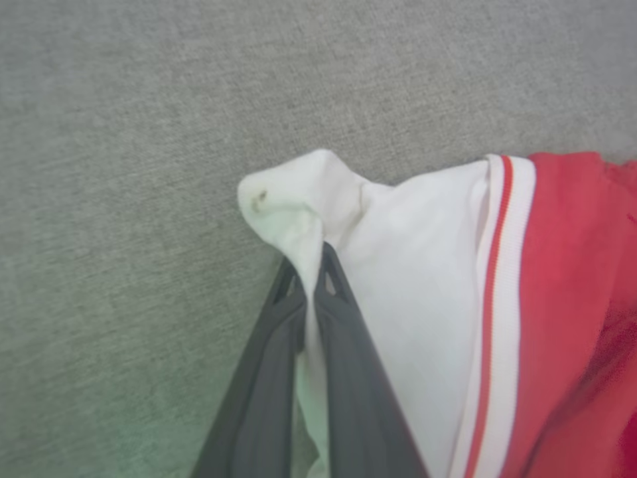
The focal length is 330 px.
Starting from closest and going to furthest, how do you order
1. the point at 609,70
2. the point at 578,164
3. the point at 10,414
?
the point at 10,414, the point at 578,164, the point at 609,70

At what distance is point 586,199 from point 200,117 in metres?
0.15

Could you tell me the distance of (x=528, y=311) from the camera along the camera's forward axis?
11.4cm

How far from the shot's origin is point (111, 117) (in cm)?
10.8

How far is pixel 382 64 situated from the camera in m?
0.13

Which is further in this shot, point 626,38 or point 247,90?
point 626,38

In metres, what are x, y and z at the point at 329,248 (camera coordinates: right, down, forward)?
(0.003, 0.003, 0.093)

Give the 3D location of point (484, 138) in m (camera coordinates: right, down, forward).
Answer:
(0.068, -0.041, 0.131)

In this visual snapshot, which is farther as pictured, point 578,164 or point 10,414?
point 578,164

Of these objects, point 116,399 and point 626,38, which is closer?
point 116,399

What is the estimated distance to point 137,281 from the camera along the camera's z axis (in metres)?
0.10

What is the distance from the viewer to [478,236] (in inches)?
4.56

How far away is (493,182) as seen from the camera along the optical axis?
0.12 m

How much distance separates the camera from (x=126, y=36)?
0.11 m

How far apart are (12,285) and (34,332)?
0.052ft

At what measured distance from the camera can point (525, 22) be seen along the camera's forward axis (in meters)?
0.14

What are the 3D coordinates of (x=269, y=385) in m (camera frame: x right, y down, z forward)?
(-0.009, 0.027, 0.062)

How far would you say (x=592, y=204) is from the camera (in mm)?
121

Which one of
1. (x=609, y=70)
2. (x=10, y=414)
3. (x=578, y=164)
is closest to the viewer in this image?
(x=10, y=414)

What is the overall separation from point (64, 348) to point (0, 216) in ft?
0.15

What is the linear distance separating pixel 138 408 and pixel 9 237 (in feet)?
0.21

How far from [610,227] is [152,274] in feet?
0.54

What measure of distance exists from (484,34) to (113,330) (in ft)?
0.61
